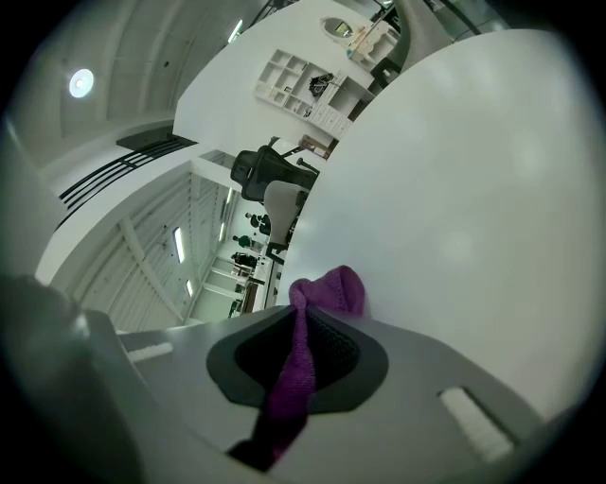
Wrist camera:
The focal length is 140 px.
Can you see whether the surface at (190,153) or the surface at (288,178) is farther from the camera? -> Of the surface at (190,153) and the surface at (288,178), the more distant from the viewpoint is the surface at (190,153).
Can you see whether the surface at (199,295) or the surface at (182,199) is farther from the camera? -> Of the surface at (199,295) and the surface at (182,199), the more distant from the viewpoint is the surface at (199,295).
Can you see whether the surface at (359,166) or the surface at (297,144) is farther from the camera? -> Of the surface at (359,166) and the surface at (297,144), the more distant from the viewpoint is the surface at (297,144).
